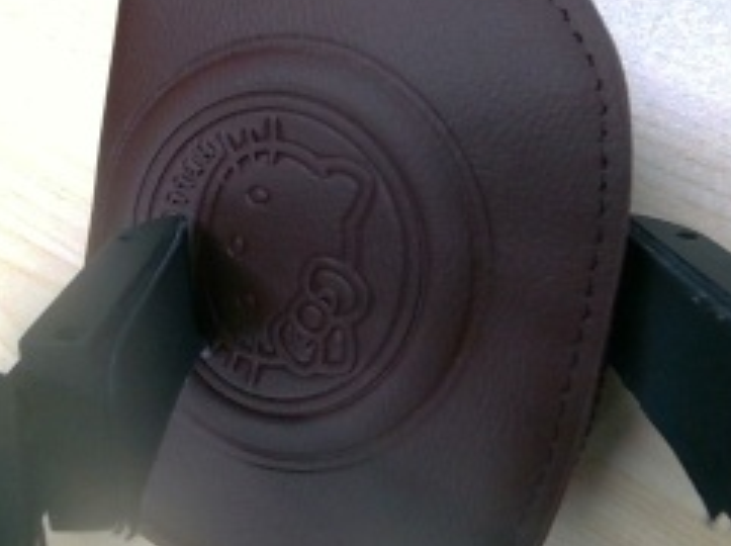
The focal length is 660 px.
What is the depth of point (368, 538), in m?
0.094
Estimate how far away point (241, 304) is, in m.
0.098
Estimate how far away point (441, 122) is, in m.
0.087
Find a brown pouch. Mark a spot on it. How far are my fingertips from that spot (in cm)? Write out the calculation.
Where the fingertips would meet: pixel (390, 268), depth ≈ 11.2 cm
Brown pouch: pixel (365, 110), depth ≈ 9.1 cm
Forward = object depth − fingertip depth = 9.1 − 11.2 = -2.1 cm
Right of the fingertips ≈ -0.5 cm
Down from the fingertips ≈ -2.3 cm
Distance = √(forward² + right² + down²) = √((-2.1)² + (-0.5)² + (-2.3)²) = 3.2 cm
